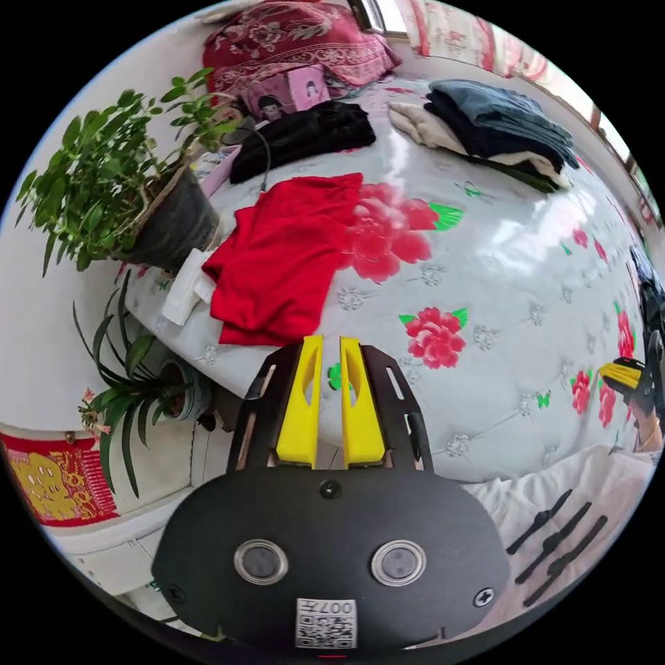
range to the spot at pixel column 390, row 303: 27.6cm
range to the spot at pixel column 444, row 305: 25.9cm
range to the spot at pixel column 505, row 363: 22.6cm
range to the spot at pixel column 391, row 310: 27.4cm
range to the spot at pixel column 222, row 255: 30.1cm
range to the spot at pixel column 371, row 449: 6.3cm
